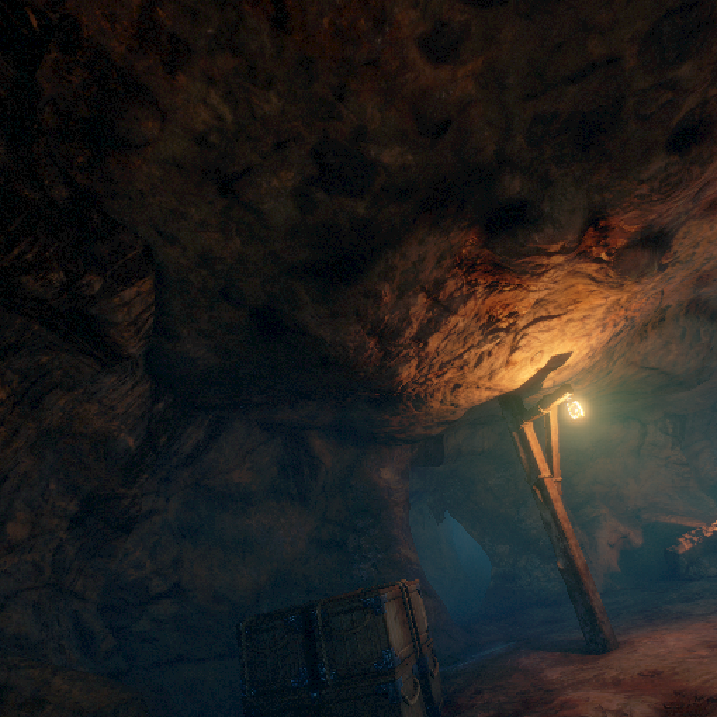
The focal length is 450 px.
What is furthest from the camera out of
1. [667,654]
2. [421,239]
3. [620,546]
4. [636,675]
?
[620,546]

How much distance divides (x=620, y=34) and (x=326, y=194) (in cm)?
259

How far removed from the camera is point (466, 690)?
22.2ft

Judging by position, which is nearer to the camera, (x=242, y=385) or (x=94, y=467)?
(x=94, y=467)

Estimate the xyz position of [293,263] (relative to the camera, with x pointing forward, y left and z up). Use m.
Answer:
(5.03, 0.72, 1.03)

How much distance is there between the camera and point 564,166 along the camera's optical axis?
443cm

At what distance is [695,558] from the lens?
12.4m

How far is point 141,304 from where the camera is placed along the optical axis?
4.57 m

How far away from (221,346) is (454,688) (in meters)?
6.56

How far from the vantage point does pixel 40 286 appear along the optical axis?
357cm

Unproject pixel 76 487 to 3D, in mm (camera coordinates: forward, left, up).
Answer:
(6116, 3810, -1754)

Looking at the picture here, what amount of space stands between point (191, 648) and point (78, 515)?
346 cm

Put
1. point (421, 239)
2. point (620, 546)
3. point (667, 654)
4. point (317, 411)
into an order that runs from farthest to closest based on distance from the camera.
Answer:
point (620, 546) > point (317, 411) > point (667, 654) > point (421, 239)

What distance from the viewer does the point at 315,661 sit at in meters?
5.64

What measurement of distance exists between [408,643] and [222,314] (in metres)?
4.95

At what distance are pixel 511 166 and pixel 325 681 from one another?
6.13 m

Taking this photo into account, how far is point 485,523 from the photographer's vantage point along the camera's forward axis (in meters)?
15.9

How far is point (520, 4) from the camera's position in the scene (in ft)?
10.8

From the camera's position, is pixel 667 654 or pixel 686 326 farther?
pixel 686 326

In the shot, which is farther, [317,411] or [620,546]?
[620,546]

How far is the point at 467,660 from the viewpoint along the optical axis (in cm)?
897

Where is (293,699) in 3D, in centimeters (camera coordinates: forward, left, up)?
(528, 79, -413)

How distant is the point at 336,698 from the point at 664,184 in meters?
6.66
